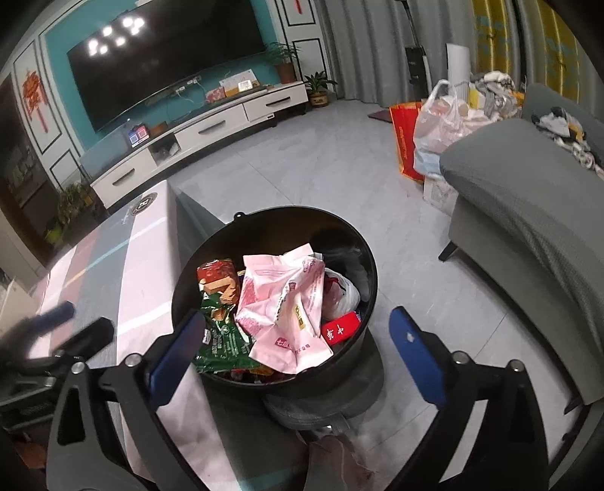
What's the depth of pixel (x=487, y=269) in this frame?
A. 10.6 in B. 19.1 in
B. 19.1 in
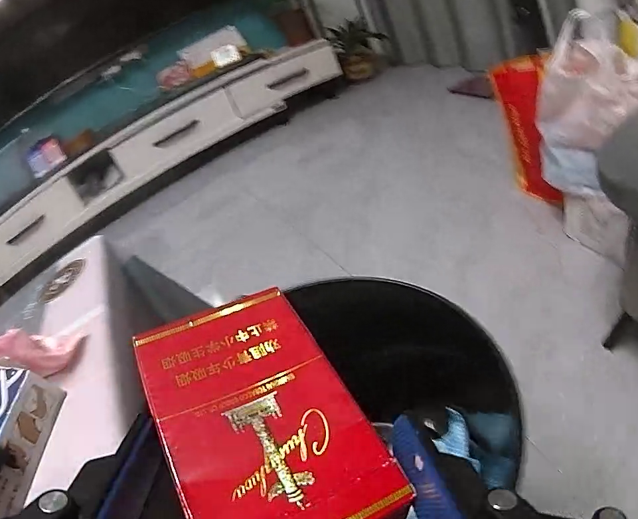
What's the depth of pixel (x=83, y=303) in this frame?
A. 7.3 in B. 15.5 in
B. 15.5 in
